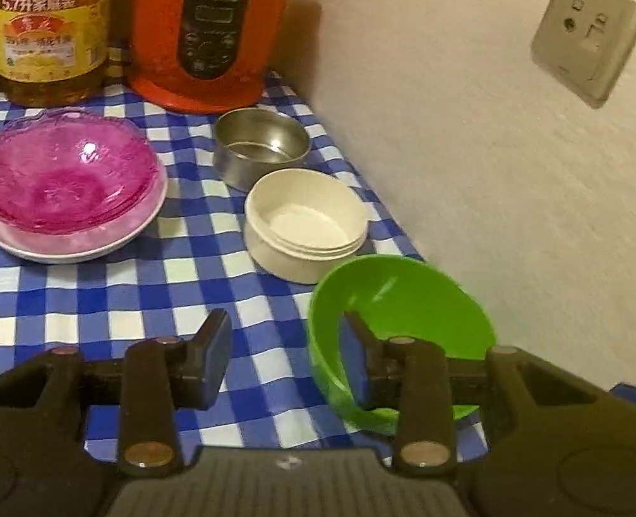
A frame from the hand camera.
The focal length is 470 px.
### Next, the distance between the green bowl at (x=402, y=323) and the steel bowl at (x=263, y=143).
approximately 11.6 inches

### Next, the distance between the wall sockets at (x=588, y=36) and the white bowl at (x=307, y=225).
approximately 13.2 inches

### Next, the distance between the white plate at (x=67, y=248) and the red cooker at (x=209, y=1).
approximately 12.9 inches

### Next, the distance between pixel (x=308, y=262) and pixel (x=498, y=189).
approximately 7.6 inches

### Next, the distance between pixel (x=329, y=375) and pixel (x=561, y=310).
approximately 8.8 inches

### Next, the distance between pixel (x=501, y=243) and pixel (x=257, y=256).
approximately 9.2 inches

